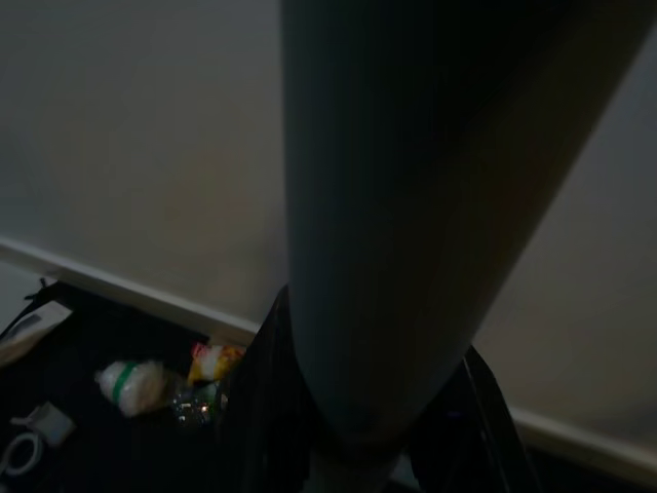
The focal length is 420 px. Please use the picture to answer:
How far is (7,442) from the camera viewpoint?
67.2 centimetres

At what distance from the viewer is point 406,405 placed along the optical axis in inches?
2.56

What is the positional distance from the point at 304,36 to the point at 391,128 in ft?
0.041

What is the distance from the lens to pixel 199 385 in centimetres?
72.6

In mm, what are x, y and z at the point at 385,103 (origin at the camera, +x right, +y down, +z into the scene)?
(6, -14, 41)

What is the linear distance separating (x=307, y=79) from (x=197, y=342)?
806 mm

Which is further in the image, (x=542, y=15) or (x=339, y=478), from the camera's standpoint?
(x=339, y=478)

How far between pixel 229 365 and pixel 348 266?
0.717 metres

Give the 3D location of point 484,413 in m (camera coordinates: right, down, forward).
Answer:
(0.025, 0.027, 0.066)

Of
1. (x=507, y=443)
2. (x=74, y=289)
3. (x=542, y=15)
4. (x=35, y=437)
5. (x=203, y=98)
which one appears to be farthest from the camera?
(x=74, y=289)

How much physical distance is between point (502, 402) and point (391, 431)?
0.019m

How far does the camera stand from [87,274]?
785mm

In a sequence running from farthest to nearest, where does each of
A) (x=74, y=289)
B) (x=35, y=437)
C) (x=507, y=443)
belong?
(x=74, y=289) > (x=35, y=437) > (x=507, y=443)

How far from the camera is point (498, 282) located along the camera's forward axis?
0.194 feet

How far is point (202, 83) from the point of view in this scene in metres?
0.372

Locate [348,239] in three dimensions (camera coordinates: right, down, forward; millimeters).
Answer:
(2, -1, 51)

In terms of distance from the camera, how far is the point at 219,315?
733 mm

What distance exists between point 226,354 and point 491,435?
724 mm

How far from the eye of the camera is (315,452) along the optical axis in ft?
0.244

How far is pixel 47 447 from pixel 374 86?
854 mm

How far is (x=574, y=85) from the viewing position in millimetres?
38

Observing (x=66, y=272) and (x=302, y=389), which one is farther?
(x=66, y=272)

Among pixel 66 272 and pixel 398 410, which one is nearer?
pixel 398 410
